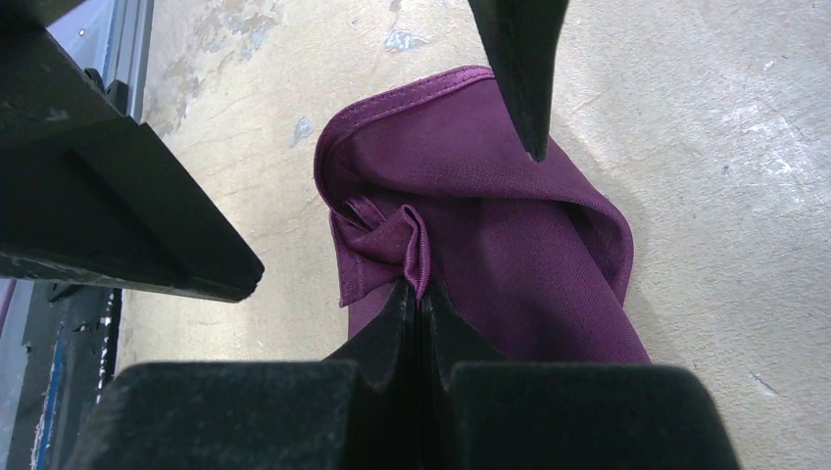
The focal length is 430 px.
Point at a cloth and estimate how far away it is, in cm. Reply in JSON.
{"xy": [471, 217], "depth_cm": 14.1}
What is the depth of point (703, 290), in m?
0.113
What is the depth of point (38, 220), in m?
0.081
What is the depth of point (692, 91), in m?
0.128
